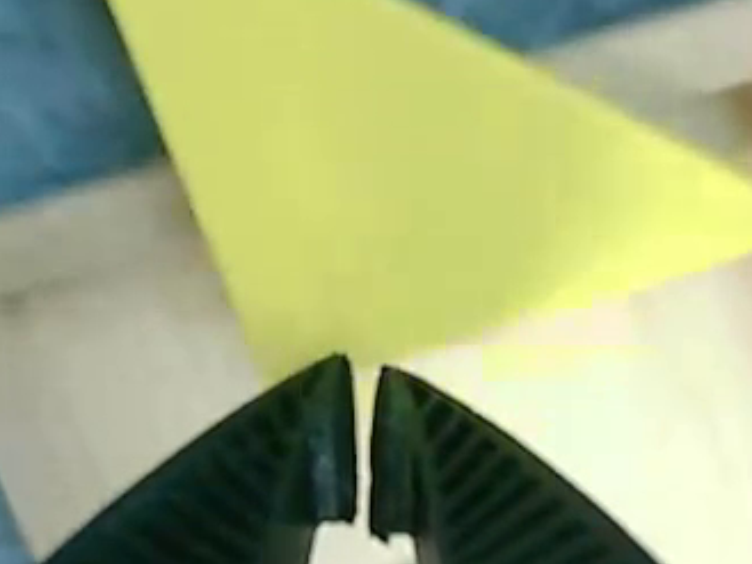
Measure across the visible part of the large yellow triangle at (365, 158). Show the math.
True size: about 4.9 cm
Endpoints: (261, 363), (440, 14)
Size in pixels = sqrt((440 - 261)^2 + (363 - 14)^2) = 392 px
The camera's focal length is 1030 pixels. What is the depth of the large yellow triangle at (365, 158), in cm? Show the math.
Distance from the camera = focal length * true size / size in pixels = 1030 * 4.9 / 392 = 12.9 cm
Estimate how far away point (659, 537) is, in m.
0.147
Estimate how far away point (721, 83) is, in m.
0.122
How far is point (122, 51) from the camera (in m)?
0.132
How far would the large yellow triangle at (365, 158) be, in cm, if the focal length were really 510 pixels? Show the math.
Distance from the camera = focal length * true size / size in pixels = 510 * 4.9 / 392 = 6.4 cm
